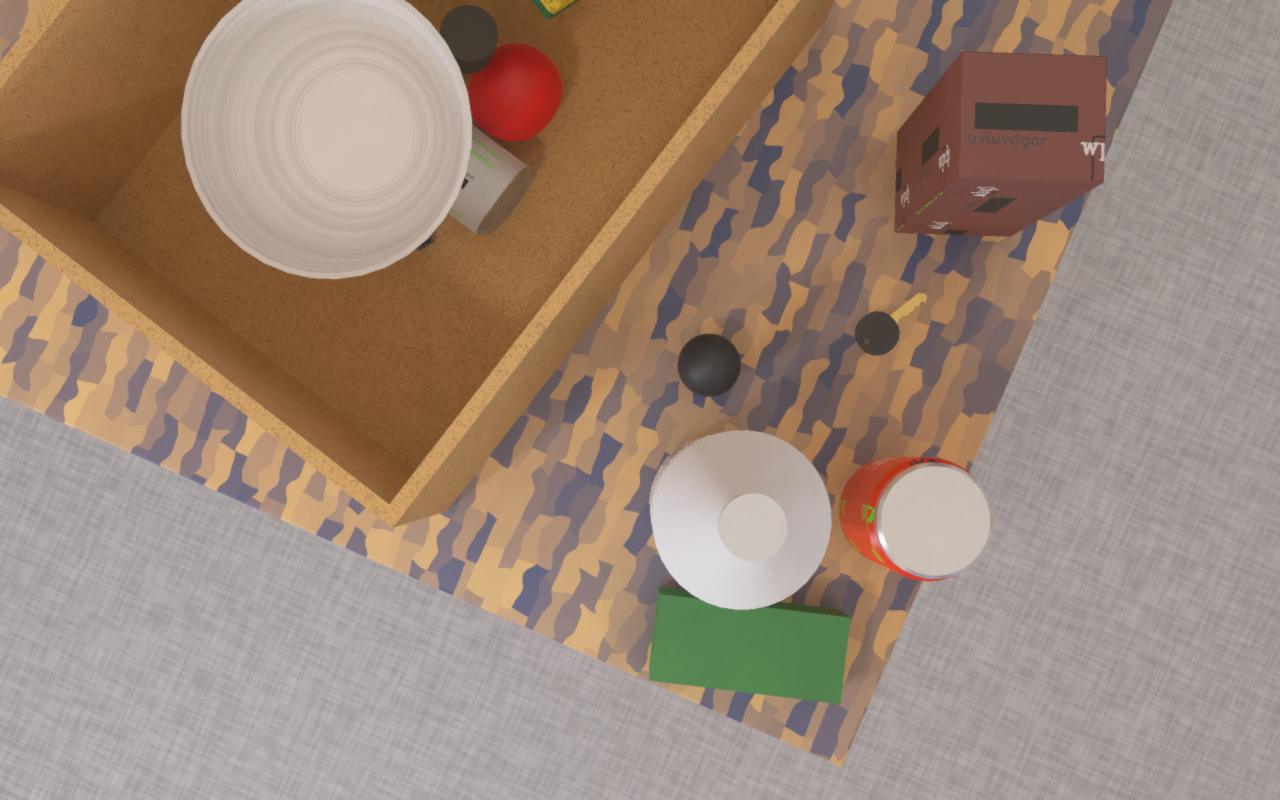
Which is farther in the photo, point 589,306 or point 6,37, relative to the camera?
point 6,37

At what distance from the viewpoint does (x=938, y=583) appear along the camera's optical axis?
5.464 ft

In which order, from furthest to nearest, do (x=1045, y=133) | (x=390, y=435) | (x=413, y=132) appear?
(x=390, y=435)
(x=413, y=132)
(x=1045, y=133)

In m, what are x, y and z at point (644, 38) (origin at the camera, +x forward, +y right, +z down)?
(1.014, 0.003, -0.232)

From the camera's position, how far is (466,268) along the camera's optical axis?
1009 mm

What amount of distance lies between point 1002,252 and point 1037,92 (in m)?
0.215

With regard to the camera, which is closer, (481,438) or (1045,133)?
(1045,133)

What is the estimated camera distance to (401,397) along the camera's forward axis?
1.007m

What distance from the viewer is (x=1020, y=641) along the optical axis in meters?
1.663

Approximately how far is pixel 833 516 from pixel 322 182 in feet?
1.248

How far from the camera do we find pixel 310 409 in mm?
916

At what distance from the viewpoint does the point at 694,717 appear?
1661 mm

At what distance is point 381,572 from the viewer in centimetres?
166.6

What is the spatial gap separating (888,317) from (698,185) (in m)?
0.148

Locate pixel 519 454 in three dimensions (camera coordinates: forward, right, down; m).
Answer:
(1.008, -0.077, 0.035)

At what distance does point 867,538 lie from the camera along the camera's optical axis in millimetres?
887

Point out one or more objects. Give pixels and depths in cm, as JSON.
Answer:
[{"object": "key", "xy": [884, 327], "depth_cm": 100.8}, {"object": "cylinder", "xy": [470, 37], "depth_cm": 93.0}]

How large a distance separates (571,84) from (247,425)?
30.1 cm
